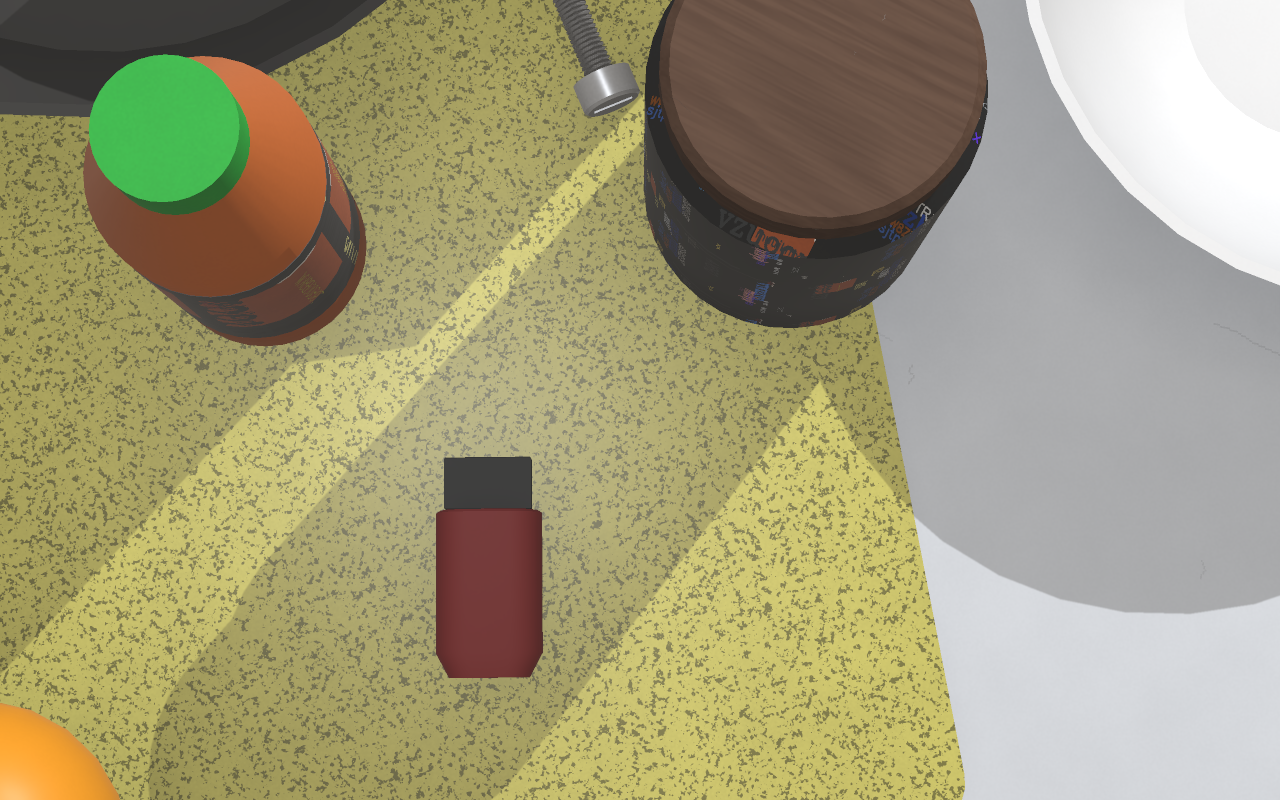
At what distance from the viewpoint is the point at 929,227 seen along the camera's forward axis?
0.52 metres

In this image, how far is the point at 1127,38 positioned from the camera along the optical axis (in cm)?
59.4

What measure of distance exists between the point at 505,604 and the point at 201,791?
0.09m

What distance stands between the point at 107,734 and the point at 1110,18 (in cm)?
30.7

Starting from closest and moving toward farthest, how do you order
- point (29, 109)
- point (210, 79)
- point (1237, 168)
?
point (210, 79), point (29, 109), point (1237, 168)

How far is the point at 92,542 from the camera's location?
23.19 inches

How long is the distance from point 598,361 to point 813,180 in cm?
13.3

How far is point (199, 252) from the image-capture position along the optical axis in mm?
495

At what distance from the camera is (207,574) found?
588mm

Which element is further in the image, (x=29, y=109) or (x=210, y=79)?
(x=29, y=109)

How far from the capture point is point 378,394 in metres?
0.59

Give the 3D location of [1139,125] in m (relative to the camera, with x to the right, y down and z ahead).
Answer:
(0.123, -0.068, 0.582)

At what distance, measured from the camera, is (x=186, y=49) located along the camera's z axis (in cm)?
59.3

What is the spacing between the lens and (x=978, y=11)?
1.988 feet

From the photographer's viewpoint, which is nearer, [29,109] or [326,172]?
[326,172]

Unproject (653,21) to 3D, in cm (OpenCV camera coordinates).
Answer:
(0.3, -9.7, 60.5)

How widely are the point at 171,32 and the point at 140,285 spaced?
0.07 meters

